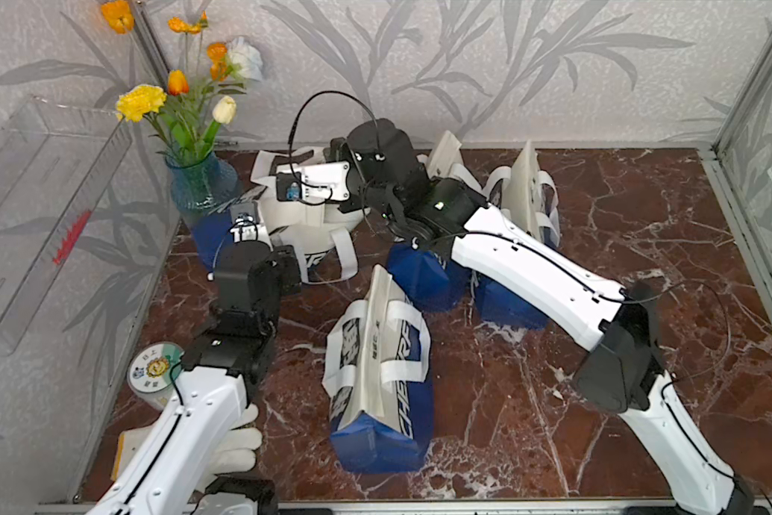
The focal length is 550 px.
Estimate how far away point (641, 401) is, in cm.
57.4
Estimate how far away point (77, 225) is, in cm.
70.2
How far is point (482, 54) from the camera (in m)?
1.094
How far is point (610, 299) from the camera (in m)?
0.553
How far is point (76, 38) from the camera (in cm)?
86.8
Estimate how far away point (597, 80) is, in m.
1.150
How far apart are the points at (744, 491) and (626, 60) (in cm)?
77.4
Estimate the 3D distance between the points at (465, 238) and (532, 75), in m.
0.649
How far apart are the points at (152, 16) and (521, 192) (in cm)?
75.1
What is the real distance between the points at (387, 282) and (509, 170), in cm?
28.1
